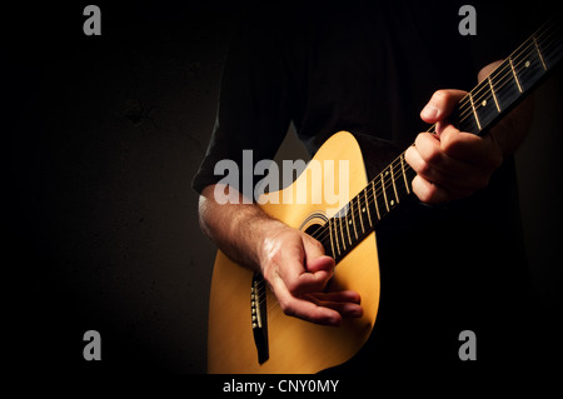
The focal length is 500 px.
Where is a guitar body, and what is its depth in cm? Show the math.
Location: (280, 327)
Edge pixels: (253, 372), (360, 151)
Apparent span = √((360 − 253)² + (372 − 151)²) = 246 px
Actual span ≈ 37.7 cm
Distance from the camera = focal length × actual span / apparent span = 500 × 37.7 / 246 = 76.6 cm
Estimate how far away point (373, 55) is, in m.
0.939
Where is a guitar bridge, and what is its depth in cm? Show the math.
Location: (259, 317)
Edge pixels: (257, 273), (262, 363)
Apparent span = √((262 − 257)² + (363 − 273)²) = 90 px
Actual span ≈ 15.1 cm
Distance from the camera = focal length × actual span / apparent span = 500 × 15.1 / 90 = 83.9 cm
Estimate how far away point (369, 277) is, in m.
0.630
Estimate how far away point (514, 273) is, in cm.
68.4
